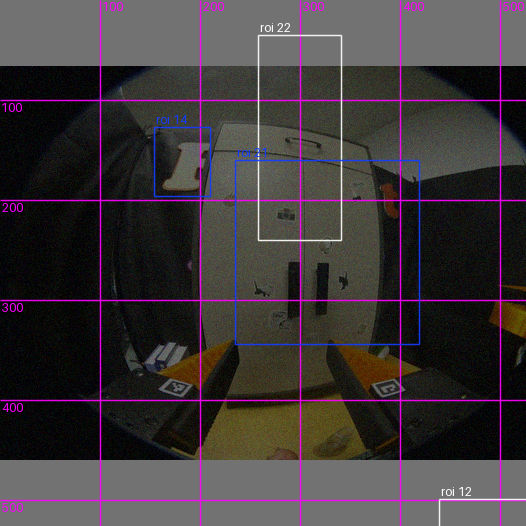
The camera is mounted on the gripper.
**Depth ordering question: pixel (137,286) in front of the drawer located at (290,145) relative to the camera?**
nope

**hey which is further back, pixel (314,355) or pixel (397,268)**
pixel (397,268)

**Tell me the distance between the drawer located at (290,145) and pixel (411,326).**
121.8 centimetres

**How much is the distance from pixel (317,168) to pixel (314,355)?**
58.4 centimetres

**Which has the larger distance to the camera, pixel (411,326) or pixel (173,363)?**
pixel (411,326)

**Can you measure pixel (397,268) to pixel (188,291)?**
103.7 centimetres

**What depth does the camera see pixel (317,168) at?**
42.9 centimetres

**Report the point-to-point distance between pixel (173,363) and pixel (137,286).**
40.1 centimetres

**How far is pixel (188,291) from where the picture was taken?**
73.0 centimetres

